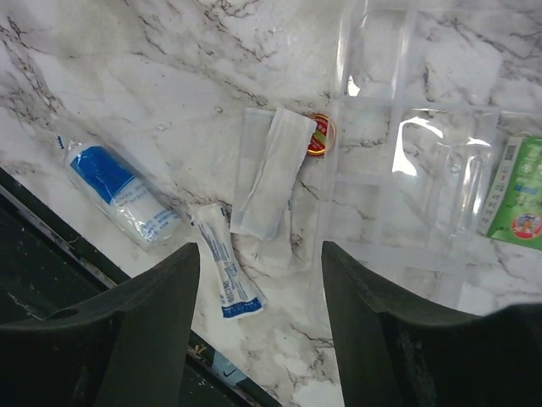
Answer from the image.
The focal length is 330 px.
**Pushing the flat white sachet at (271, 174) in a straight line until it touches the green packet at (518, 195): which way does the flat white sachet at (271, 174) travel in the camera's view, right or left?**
right

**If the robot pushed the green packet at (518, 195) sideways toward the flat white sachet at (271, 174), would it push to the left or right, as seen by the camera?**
left

